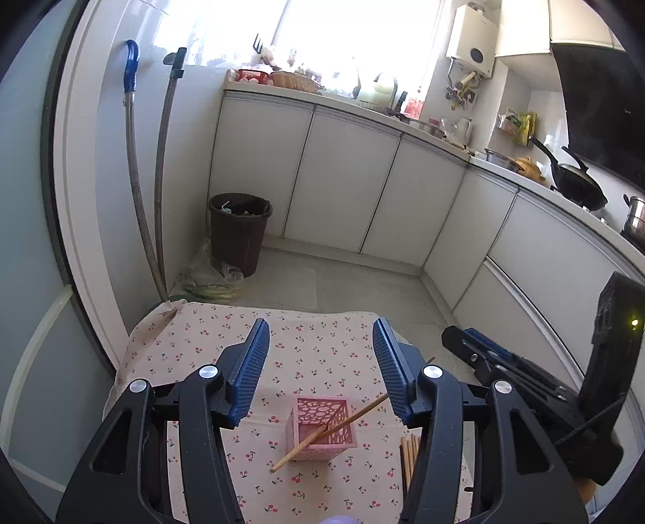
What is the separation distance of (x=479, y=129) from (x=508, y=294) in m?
1.200

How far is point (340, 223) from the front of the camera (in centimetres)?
119.2

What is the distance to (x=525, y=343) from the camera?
609mm

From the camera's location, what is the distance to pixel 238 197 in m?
1.010

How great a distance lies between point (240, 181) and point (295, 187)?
25.5 centimetres

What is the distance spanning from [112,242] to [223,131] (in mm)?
731

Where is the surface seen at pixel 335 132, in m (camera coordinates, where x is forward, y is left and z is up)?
(0.954, -0.053, 0.557)

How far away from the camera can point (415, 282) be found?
1377 mm

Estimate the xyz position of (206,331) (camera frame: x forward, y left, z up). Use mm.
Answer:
(439, 229, -135)

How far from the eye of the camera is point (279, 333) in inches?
19.19

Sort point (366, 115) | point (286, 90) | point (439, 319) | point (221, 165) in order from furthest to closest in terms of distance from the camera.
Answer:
point (439, 319) > point (221, 165) > point (366, 115) > point (286, 90)

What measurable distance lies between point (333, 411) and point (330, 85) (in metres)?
1.673

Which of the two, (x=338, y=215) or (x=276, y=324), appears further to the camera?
(x=338, y=215)

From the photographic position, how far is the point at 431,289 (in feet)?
4.246

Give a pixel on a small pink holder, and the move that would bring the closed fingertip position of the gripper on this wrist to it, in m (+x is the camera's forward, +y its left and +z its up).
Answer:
(314, 411), offset (0.180, 0.011, -0.176)

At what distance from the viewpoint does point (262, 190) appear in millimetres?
1073

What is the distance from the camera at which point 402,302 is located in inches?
46.48

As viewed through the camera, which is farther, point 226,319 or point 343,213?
point 343,213

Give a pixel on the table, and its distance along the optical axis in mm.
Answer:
(194, 355), 387 mm
